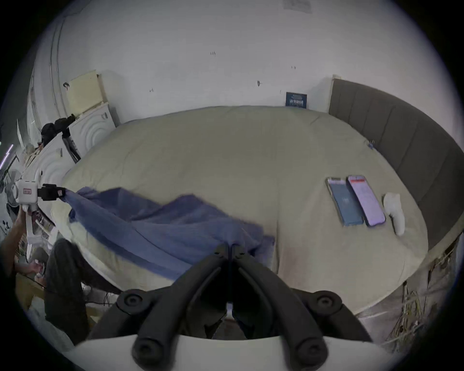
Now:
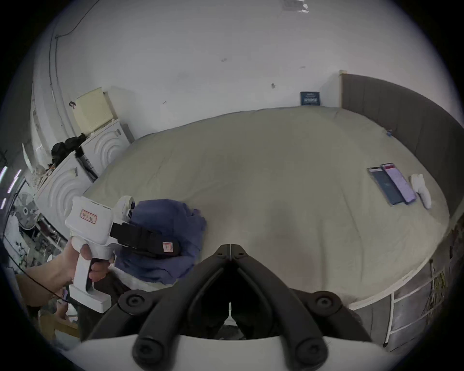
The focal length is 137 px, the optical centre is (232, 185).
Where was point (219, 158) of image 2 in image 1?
[176, 152]
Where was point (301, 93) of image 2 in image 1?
[287, 94]
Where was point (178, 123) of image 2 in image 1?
[162, 111]
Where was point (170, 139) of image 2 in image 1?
[148, 128]
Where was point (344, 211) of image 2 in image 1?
[274, 224]
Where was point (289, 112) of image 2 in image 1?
[270, 113]
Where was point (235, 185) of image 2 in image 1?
[176, 181]
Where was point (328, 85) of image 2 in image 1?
[318, 89]
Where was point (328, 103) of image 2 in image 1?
[315, 107]
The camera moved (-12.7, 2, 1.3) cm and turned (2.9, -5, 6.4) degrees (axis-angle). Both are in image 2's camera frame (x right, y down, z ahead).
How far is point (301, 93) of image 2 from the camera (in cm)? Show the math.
Same point in image 1: (287, 94)
Lens distortion: too large to triangulate
Estimated depth ≈ 86.2 cm
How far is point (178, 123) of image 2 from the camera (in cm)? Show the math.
Same point in image 1: (162, 111)
Lens distortion: too large to triangulate
Estimated depth ≈ 117.9 cm
